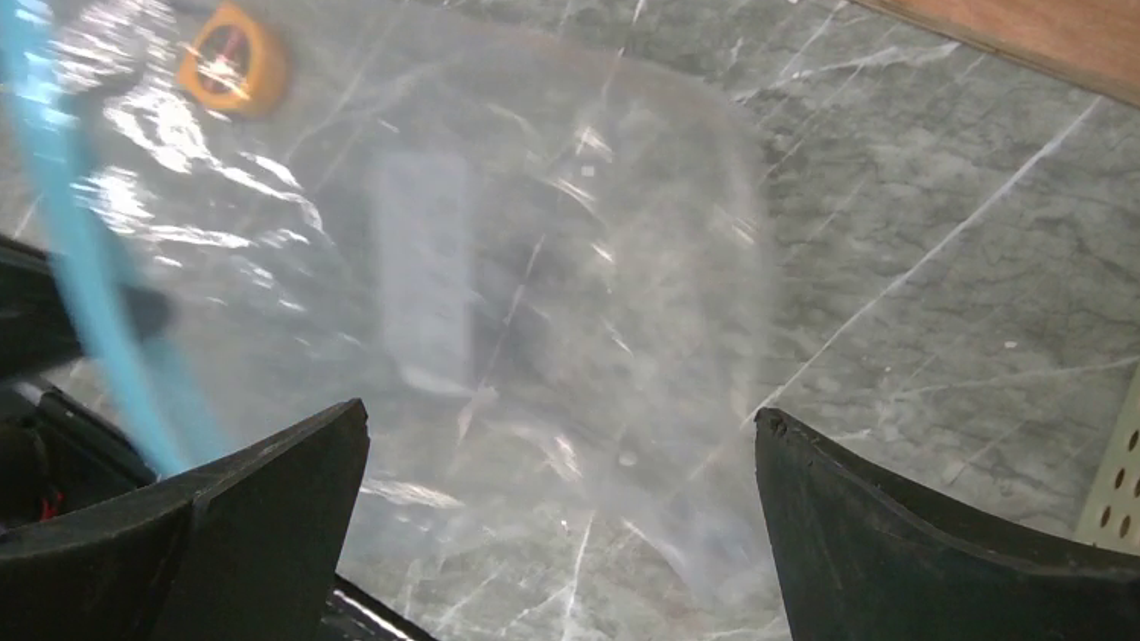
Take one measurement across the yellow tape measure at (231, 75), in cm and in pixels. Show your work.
Actual size ≈ 6.0 cm
Opposite edges: (209, 107), (265, 29)
Size in the image = √((265 − 209)² + (107 − 29)²) = 96 px
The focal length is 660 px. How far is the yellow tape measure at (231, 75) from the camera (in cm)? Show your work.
Distance = focal length × actual size ÷ size in the image = 660 × 6.0 ÷ 96 = 41.2 cm
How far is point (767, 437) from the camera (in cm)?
13.9
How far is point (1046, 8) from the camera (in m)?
0.260
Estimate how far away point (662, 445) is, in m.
0.313
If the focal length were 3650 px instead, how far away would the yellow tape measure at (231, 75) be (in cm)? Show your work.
Distance = focal length × actual size ÷ size in the image = 3650 × 6.0 ÷ 96 = 228.1 cm
